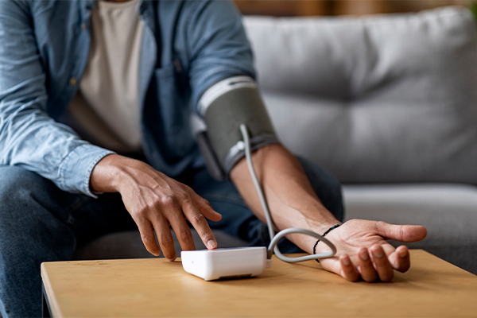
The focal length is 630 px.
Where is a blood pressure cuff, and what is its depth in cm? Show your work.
Position in the image: (228, 122)
Edges: (217, 178), (245, 76)
Apparent size = sqrt((245 - 217)^2 + (178 - 76)^2) = 106 px
Physical size: about 15.5 cm
Distance = focal length * physical size / apparent size = 630 * 15.5 / 106 = 92.1 cm
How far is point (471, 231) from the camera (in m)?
0.993
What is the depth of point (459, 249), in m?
0.975
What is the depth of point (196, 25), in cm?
101.8
